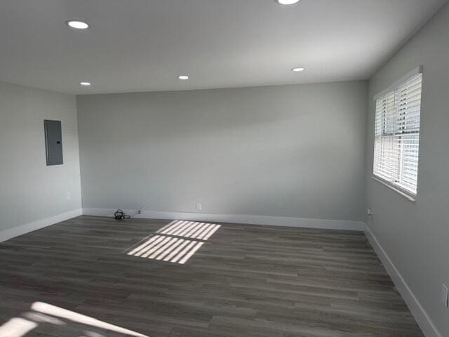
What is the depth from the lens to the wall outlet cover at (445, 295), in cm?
196.0
